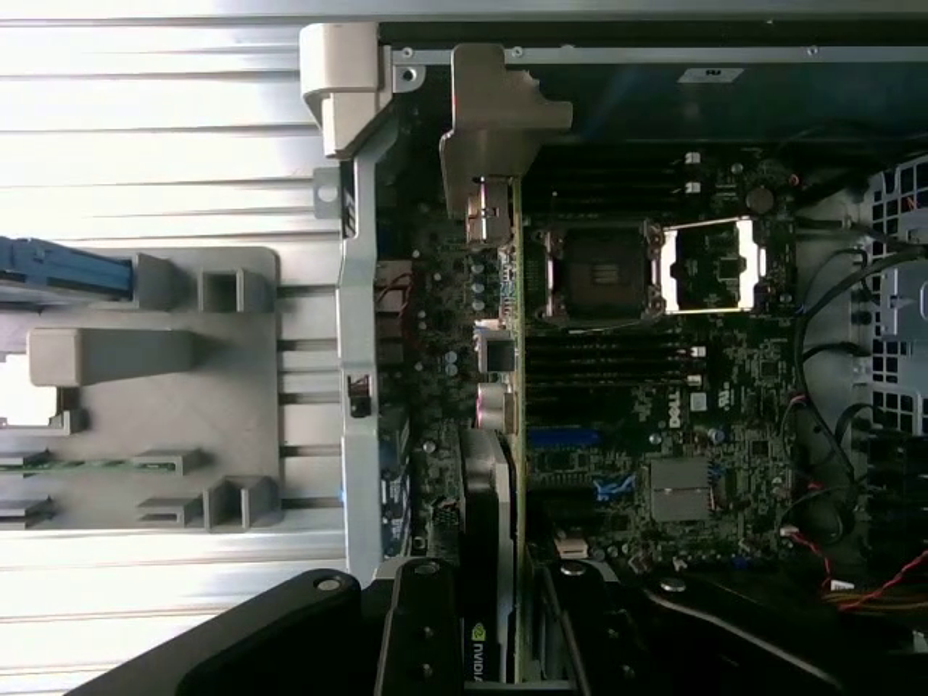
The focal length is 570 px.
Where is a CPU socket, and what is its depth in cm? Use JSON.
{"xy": [616, 274], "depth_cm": 41.0}
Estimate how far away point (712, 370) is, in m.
0.417
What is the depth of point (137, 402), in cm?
41.7
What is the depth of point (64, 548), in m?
0.425
